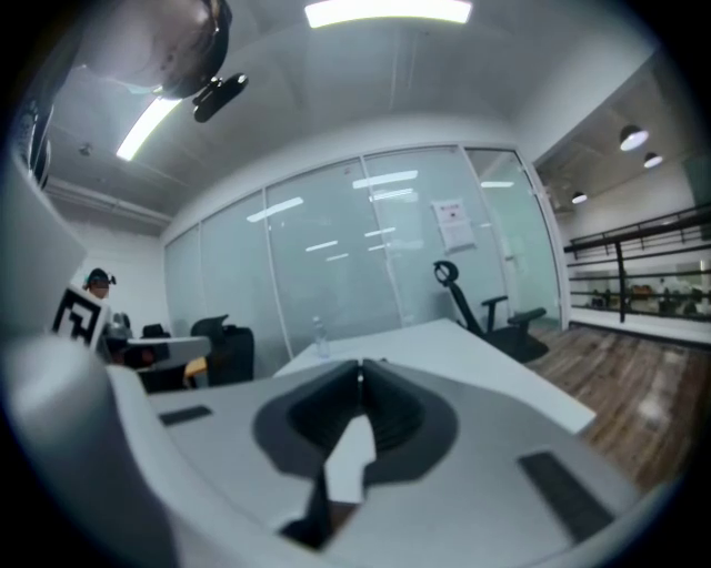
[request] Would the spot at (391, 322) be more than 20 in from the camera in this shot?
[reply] yes
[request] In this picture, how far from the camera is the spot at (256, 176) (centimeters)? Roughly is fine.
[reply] 165 cm
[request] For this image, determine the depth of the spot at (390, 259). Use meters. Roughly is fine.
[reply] 1.42 m
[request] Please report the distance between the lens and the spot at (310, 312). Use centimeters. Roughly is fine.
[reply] 147 cm
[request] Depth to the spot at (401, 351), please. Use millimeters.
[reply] 760 mm
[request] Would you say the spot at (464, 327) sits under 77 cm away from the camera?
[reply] no
